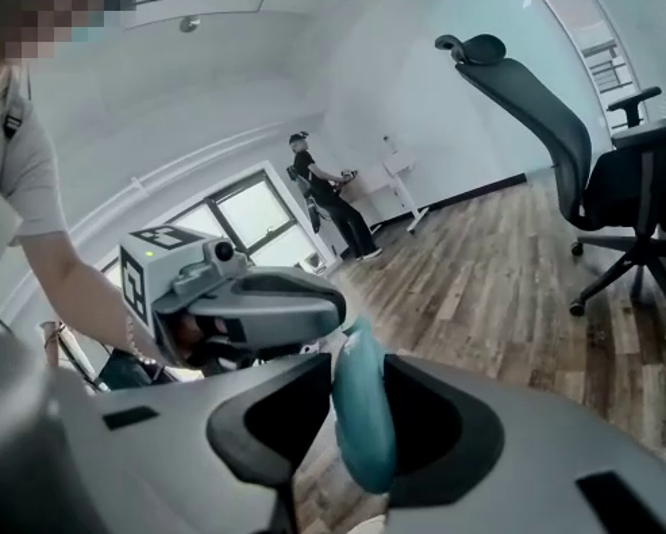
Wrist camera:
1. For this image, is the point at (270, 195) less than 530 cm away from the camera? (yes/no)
Yes.
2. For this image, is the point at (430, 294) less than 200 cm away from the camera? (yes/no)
Yes.
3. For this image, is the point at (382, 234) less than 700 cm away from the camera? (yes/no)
Yes.
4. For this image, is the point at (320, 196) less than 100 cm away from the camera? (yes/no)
No.
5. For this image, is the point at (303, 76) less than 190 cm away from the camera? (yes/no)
No.
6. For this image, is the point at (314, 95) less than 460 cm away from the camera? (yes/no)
Yes.
